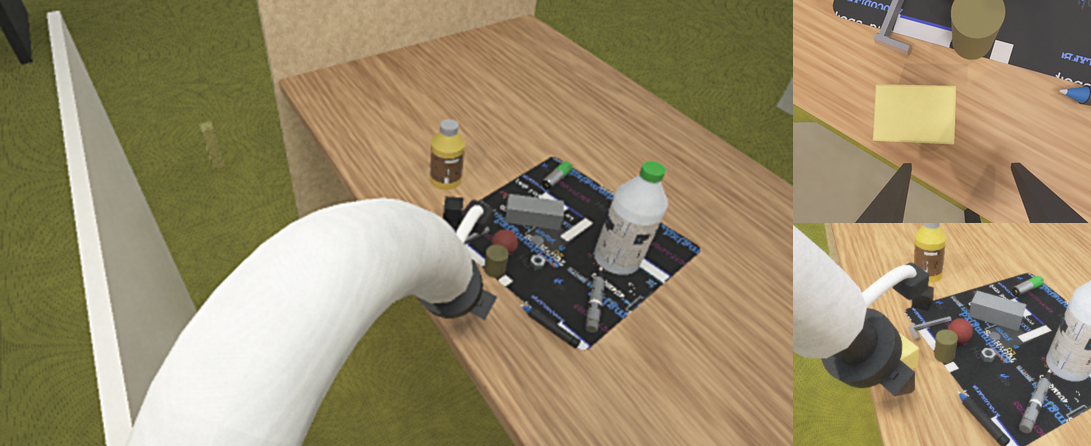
How far into the scene is the block at <915, 113>, counting from the camera (centimeters)? Answer: Around 11.0cm.
Depth of the hex key at <887, 29> from the viewer (centimeters)? Answer: 14.7cm.
What's the range from the camera to the spot at <1046, 2> (centimeters)? Answer: About 14.5cm.
When you look at this photo, can you tell me which of the two, the cylinder at <975, 26> or the spot at <912, 157>, is positioned farther away from the camera that took it? Answer: The spot at <912, 157> is further away.
Which sits further from the lens, the spot at <849, 65> or the spot at <1080, 88>? Answer: The spot at <849, 65> is further.
How far into the scene is the spot at <918, 89>, counting from the camera (centimeters)? Answer: Somewhere near 11.1cm.
What's the length of the vector from the block at <915, 113> to the cylinder at <975, 26> (centimeters)? Answer: Around 6.4cm, point to point.
I need the actual distance from the spot at <918, 89> to the hex key at <887, 29>, not the on-screen one. (in centimeters) Answer: I get 7.0cm.
